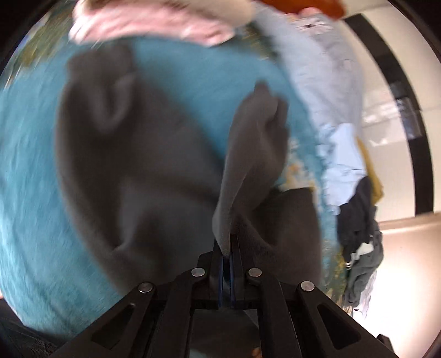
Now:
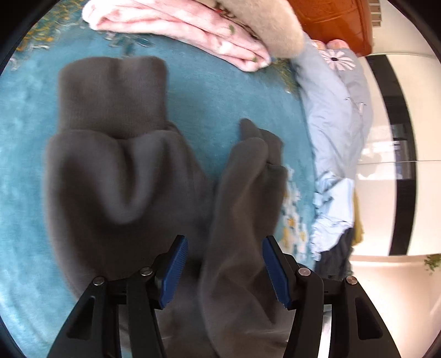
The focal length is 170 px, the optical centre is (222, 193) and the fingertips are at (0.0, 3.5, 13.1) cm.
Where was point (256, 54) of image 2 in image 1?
[216, 30]
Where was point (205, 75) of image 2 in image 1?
[172, 53]
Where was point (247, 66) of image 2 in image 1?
[211, 41]
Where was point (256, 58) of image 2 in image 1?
[217, 33]
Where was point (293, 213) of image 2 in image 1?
[293, 159]
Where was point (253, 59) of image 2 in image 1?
[214, 34]
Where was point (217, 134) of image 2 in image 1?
[190, 89]
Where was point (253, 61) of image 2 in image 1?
[215, 36]
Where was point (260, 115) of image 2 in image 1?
[233, 75]
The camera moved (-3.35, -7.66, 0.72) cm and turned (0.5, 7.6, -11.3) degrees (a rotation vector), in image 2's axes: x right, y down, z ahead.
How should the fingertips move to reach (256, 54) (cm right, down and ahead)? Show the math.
Match in image 1: (216, 30)
Lens distortion: too large to triangulate
Depth ≈ 19.6 cm
Right of the camera ≈ 5.4 cm
Down from the camera ≈ -21.8 cm
From the fingertips = (right, down, depth) - fingertips = (5.4, -21.8, 19.6) - (0.0, 3.5, 13.1) = (5.4, -25.3, 6.5) cm
If I closed now, would that point be between the fingertips? no
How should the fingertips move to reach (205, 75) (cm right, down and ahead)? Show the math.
Match in image 1: (172, 53)
Lens distortion: too large to triangulate
Depth ≈ 16.4 cm
Right of the camera ≈ -2.0 cm
Down from the camera ≈ -14.0 cm
From the fingertips = (right, down, depth) - fingertips = (-2.0, -14.0, 16.4) - (0.0, 3.5, 13.1) = (-2.0, -17.5, 3.3) cm
If I closed now, would that point be between the fingertips? no
